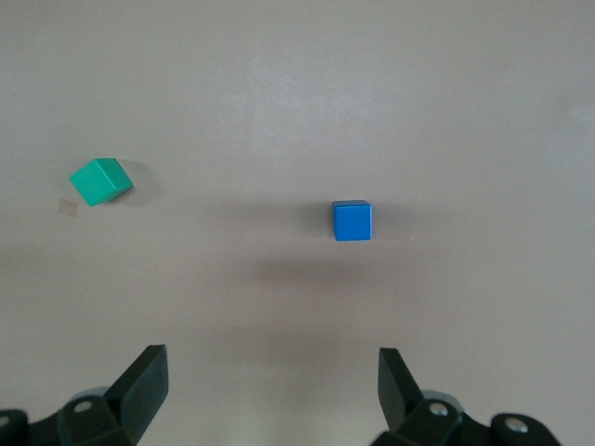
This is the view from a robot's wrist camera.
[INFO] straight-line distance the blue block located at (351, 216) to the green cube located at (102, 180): 343 millimetres
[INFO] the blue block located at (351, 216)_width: 52 millimetres
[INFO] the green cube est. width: 65 millimetres
